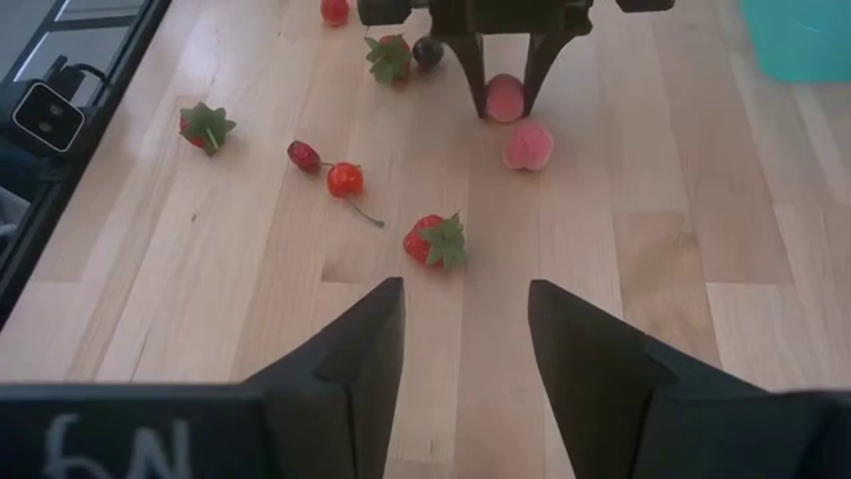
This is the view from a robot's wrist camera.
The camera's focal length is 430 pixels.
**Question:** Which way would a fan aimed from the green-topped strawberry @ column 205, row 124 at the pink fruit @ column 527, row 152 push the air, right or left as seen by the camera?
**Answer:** right

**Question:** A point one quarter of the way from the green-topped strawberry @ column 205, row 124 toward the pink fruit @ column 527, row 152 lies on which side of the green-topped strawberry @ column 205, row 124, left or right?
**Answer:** right

